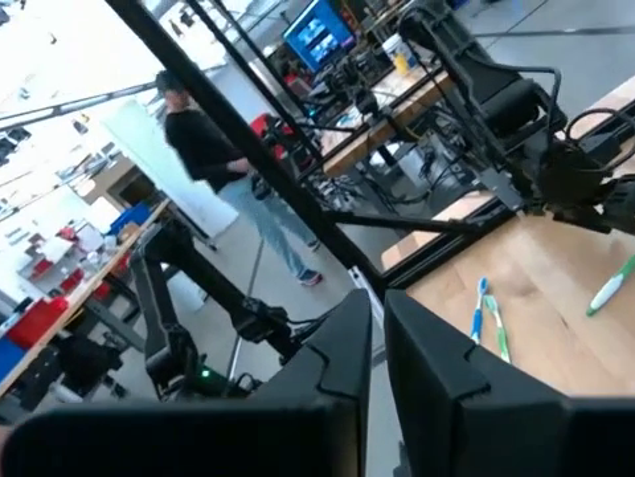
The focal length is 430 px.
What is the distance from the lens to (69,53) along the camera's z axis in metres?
4.317

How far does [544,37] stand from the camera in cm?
378.4

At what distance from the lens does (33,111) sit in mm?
4472

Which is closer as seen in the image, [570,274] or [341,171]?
[570,274]

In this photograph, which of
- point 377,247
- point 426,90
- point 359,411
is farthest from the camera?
point 377,247

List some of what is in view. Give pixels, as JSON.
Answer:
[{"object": "person", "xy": [205, 133]}]

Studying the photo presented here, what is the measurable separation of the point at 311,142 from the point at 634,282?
1821 millimetres

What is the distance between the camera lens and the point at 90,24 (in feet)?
13.703

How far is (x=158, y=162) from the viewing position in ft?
19.301

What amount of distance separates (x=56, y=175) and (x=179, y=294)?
92.50 inches

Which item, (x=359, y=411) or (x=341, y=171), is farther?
(x=341, y=171)

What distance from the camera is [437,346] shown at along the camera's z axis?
0.073 metres

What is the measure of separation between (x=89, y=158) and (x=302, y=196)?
583.0cm

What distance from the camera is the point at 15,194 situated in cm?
502.6

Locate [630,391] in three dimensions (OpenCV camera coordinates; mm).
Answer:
(335, 164, 439)

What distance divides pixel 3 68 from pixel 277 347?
452.0 centimetres

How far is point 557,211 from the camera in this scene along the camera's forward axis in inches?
23.74

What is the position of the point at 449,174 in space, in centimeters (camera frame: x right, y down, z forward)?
(79.7, -38.8, 254.6)
